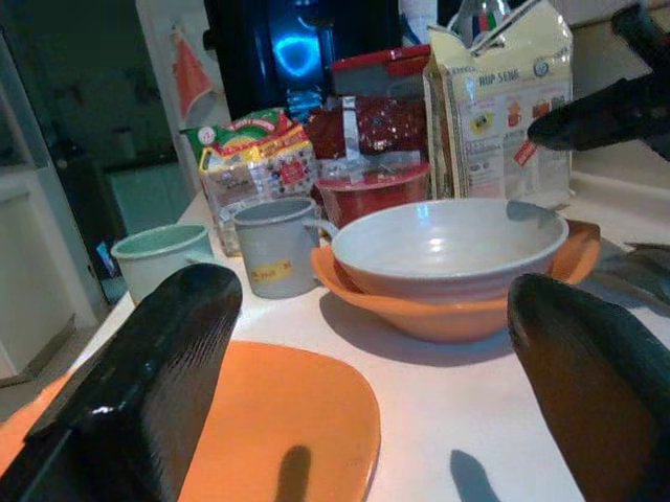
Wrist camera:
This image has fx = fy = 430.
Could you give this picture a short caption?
Mugs, dishes and snacks on a white table

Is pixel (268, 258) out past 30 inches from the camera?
no

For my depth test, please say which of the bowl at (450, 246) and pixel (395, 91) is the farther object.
pixel (395, 91)

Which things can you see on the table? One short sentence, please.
I can see two mugs, a white bowl, orange dishes, a red-lidded tub and several food packages.

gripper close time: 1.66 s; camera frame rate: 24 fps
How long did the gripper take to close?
The gripper took 1.66 s to close.

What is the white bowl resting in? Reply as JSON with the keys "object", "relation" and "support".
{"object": "white bowl", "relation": "in", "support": "orange dish"}

